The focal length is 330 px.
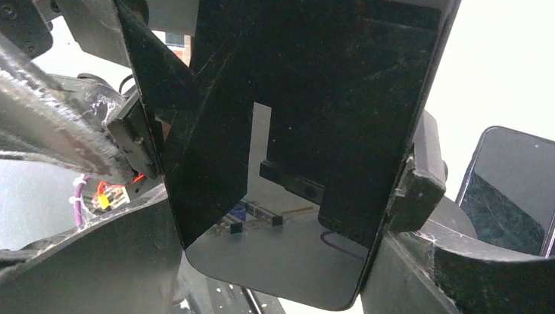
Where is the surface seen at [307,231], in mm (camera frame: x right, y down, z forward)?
(9, 22, 96)

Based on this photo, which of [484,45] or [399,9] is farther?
[484,45]

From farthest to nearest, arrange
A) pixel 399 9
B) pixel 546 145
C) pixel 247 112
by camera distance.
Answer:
pixel 546 145, pixel 247 112, pixel 399 9

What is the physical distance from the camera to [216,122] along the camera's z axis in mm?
86

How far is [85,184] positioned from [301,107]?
45.5 cm

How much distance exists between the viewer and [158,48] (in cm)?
7.6

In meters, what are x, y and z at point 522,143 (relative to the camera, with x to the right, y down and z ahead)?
(0.231, -0.013, 0.307)

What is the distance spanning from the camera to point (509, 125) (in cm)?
32.2

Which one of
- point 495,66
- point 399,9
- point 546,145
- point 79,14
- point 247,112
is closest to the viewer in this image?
point 399,9

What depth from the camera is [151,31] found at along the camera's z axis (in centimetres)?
7.4

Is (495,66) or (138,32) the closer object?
(138,32)

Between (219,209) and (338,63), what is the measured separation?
58mm

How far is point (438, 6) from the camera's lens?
2.37 inches

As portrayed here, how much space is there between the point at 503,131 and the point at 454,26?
0.446 feet

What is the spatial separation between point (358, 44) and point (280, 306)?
319 mm

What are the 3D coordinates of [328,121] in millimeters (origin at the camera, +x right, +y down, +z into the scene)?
(12, -8, 77)

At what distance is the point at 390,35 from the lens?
65 millimetres

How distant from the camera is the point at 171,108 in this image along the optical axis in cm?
8.6

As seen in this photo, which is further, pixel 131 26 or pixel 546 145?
pixel 546 145

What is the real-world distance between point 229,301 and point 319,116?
323 mm

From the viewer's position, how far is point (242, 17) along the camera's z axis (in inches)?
2.78

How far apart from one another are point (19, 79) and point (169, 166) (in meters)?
0.042

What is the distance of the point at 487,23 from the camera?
35.9cm
